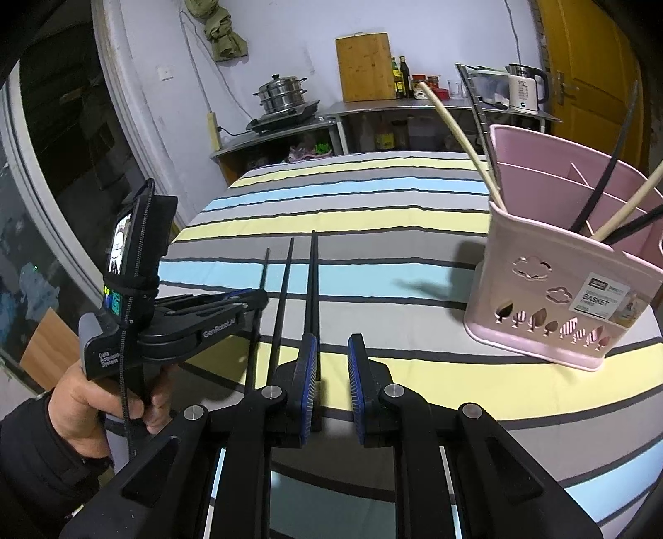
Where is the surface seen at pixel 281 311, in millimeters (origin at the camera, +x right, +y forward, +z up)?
(-47, 243, -32)

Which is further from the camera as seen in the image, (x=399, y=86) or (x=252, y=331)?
(x=399, y=86)

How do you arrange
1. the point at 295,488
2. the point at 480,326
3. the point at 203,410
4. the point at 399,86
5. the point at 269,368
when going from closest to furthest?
the point at 203,410, the point at 295,488, the point at 480,326, the point at 269,368, the point at 399,86

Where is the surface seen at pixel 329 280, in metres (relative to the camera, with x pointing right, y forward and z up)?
(0.000, 0.256, -0.003)

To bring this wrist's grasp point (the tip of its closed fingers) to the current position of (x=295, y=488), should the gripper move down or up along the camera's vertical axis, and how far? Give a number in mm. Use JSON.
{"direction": "down", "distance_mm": 103}

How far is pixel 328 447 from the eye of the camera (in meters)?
0.143

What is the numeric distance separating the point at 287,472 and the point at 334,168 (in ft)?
1.638

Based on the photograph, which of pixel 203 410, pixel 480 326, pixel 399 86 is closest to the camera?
pixel 203 410

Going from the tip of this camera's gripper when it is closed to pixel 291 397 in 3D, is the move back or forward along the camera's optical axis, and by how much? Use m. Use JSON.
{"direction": "back", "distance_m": 0.052}

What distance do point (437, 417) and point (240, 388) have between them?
17.1 cm

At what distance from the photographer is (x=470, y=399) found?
0.461ft

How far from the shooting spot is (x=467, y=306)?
193 mm

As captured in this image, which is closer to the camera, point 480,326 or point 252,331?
point 480,326

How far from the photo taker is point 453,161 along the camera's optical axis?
0.412 meters

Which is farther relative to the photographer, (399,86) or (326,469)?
(399,86)

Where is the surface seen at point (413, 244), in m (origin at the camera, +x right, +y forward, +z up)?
(0.091, 0.263, 0.036)

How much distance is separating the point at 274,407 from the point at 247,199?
466 millimetres

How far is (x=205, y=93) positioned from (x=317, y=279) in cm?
150.9

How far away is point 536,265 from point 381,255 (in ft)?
0.557

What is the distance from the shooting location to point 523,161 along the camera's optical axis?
0.139m

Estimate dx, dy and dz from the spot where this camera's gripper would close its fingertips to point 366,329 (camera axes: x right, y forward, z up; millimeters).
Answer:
(29, 76, -6)

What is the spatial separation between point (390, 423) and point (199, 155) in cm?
149.0

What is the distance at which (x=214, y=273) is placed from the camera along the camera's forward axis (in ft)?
1.042

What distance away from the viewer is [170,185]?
42.23 inches

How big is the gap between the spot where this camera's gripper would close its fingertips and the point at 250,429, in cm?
7.3

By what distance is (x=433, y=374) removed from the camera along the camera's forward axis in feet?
0.532

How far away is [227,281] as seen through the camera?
0.298 meters
